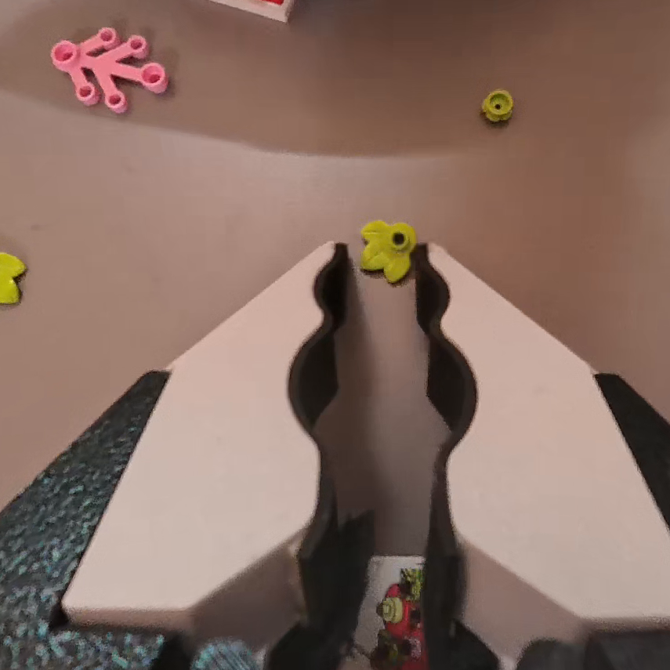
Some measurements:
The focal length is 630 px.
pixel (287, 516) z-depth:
7.4 centimeters
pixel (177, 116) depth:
16.5 centimeters
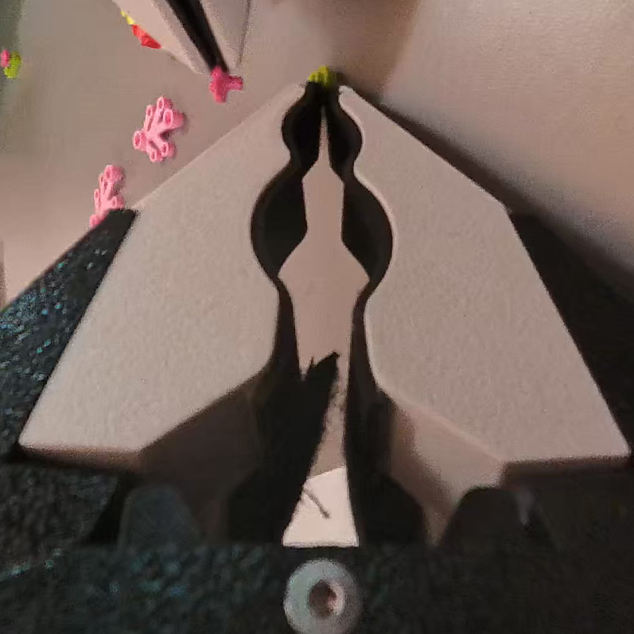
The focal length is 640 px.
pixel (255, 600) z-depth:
5.7 centimeters
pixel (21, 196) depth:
34.9 centimeters
